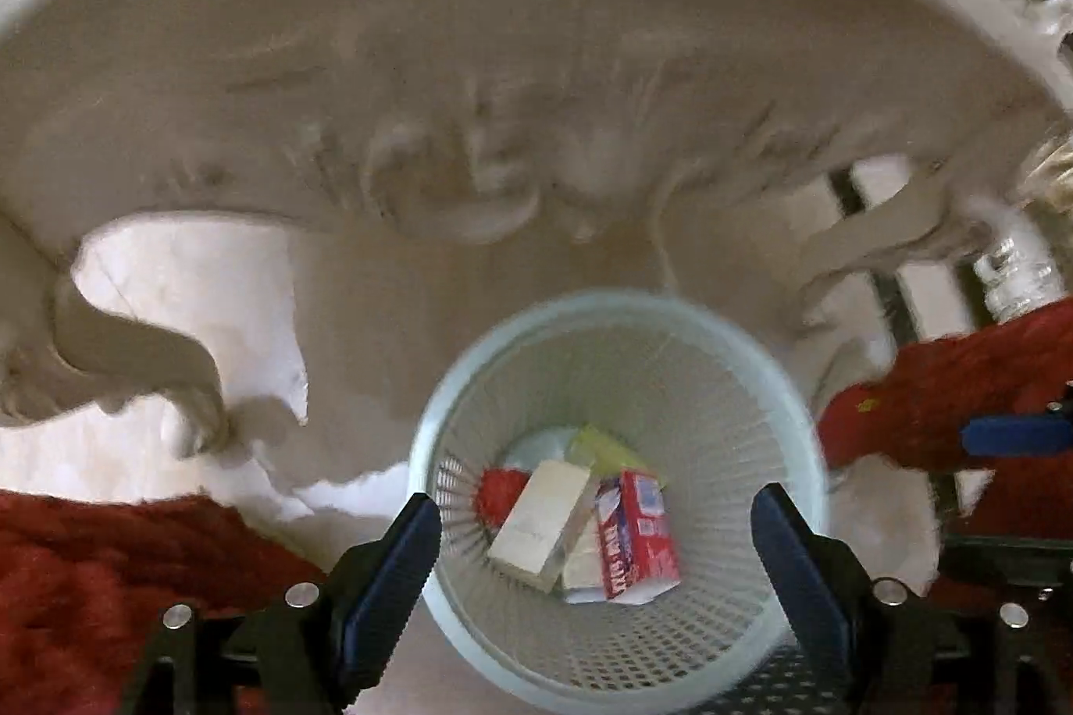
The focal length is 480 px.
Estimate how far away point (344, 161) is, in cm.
14.9
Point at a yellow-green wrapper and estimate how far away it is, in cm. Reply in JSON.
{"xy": [607, 449], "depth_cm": 44.4}
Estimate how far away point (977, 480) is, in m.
0.616
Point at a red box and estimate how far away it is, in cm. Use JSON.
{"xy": [639, 535], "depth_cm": 37.0}
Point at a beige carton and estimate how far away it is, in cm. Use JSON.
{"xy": [540, 519], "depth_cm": 37.7}
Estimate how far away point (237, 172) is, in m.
0.134
